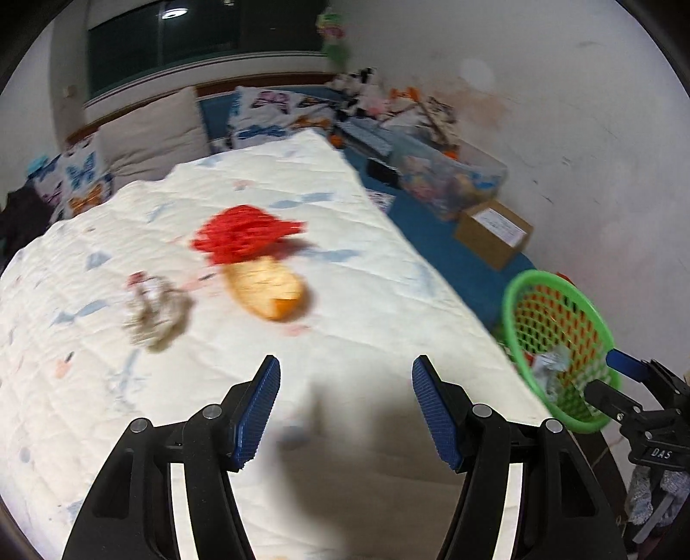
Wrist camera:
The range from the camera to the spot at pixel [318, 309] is 22.2 cm.
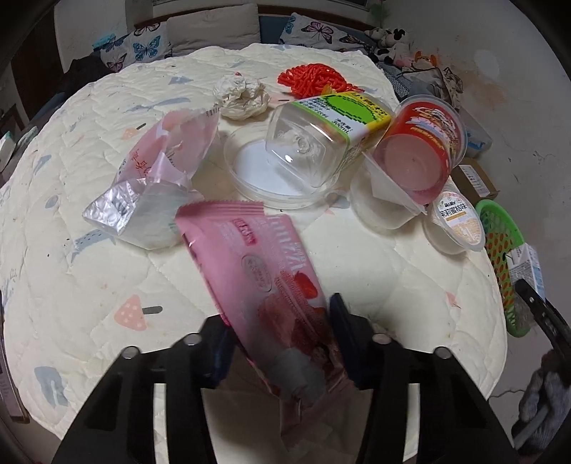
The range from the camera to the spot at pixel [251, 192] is 15.8 cm.
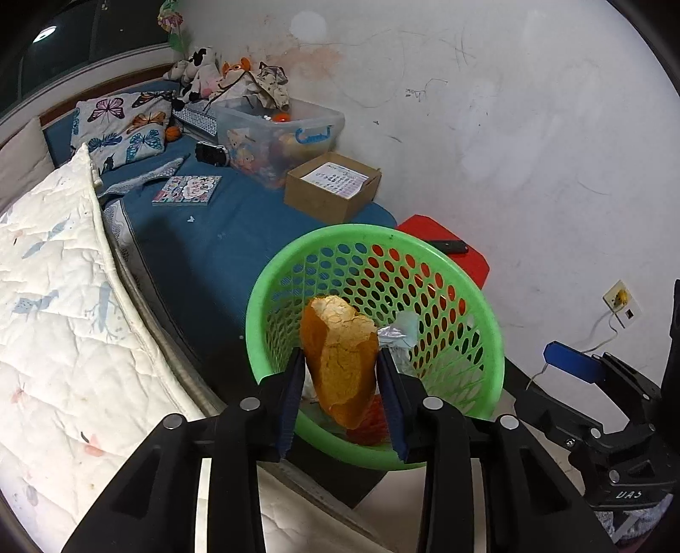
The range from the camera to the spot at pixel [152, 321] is 16.1 cm.
